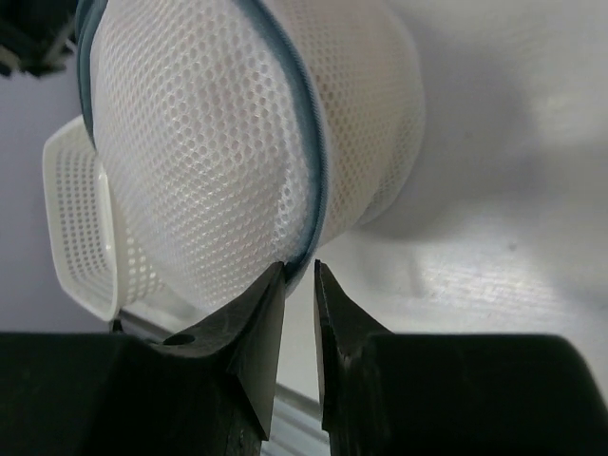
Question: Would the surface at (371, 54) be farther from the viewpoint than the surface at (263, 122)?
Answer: Yep.

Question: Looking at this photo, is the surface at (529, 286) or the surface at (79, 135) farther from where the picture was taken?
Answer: The surface at (79, 135).

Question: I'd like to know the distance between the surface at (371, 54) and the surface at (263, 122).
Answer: 5.7 cm.

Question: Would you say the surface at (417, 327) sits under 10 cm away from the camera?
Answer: Nope.

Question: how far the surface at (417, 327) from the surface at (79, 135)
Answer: 50.2 cm.

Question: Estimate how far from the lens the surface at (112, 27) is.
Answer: 15.2 cm.

